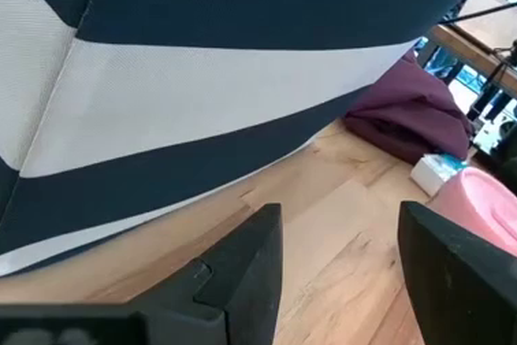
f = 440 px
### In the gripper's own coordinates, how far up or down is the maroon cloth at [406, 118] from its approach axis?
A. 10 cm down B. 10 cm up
A. 10 cm down

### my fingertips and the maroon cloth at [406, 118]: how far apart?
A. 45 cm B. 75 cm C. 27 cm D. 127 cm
A. 45 cm

